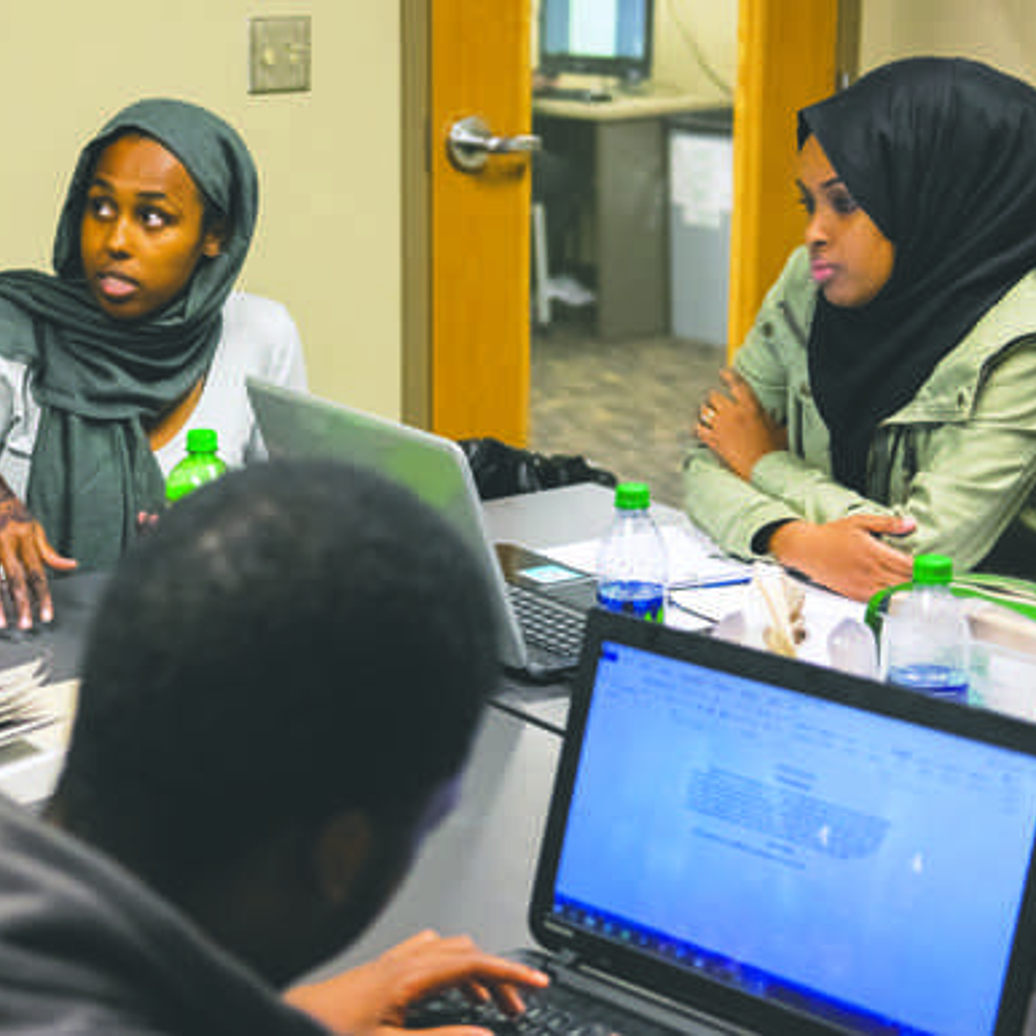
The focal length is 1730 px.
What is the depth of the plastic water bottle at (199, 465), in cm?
224.0
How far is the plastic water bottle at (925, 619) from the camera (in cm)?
159.3
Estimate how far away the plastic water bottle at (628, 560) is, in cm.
200.2
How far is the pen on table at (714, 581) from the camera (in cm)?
206.6
